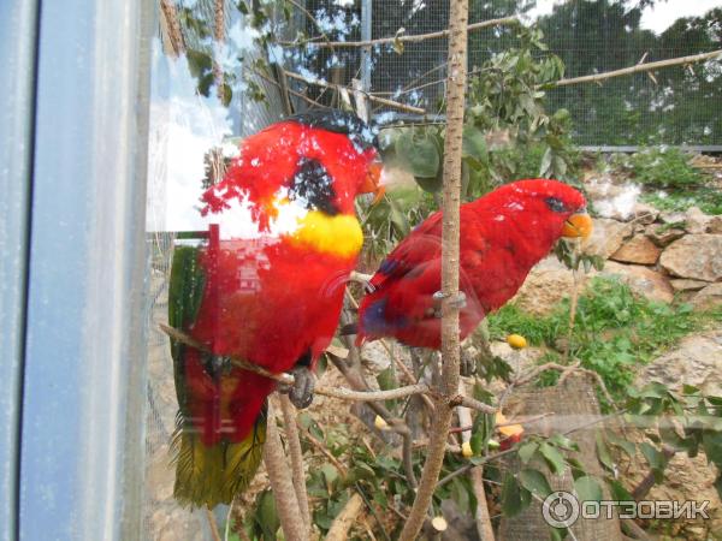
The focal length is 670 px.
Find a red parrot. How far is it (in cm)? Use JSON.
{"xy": [262, 287], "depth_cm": 43.8}
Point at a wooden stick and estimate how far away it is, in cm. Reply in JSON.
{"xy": [320, 388], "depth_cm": 46.7}
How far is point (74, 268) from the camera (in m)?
0.30
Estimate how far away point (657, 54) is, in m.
0.53
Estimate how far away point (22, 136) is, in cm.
30.1
